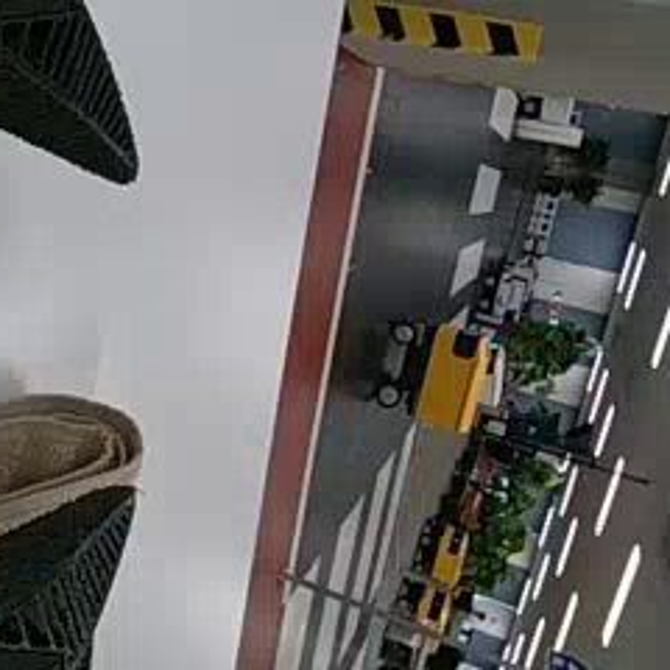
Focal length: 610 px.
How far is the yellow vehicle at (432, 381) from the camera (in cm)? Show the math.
Actual span: about 72.2 cm
Edges: (423, 420), (446, 325)
Apparent span = sqrt((446 - 423)^2 + (420 - 325)^2) = 98 px
Depth = focal length * actual span / apparent span = 610 * 72.2 / 98 = 449.4 cm
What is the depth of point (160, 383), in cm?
40.1
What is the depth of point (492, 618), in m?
13.813
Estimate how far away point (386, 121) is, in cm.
342.4
